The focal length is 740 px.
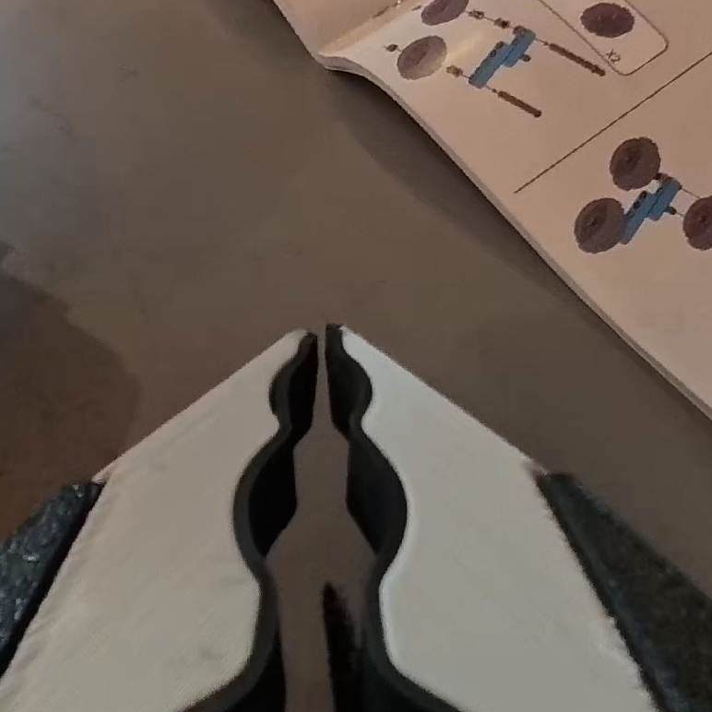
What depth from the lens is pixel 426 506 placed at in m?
0.090

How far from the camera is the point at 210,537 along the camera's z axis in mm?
84

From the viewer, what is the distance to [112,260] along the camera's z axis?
0.204 m

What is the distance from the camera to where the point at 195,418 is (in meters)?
0.106

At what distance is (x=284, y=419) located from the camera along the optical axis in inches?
4.12

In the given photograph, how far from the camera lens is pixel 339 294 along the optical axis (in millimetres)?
196
